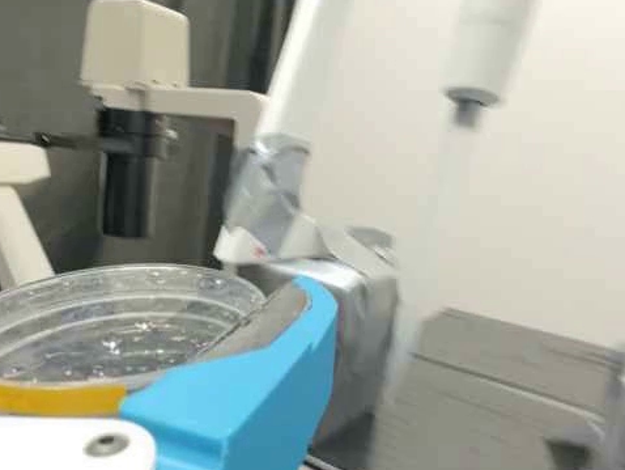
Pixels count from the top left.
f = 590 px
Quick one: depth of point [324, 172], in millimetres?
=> 1378
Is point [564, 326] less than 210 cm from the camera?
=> yes
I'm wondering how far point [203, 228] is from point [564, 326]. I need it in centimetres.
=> 83.5
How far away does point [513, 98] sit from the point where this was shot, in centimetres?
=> 109.5
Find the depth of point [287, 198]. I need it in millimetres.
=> 402
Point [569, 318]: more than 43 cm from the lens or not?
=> yes
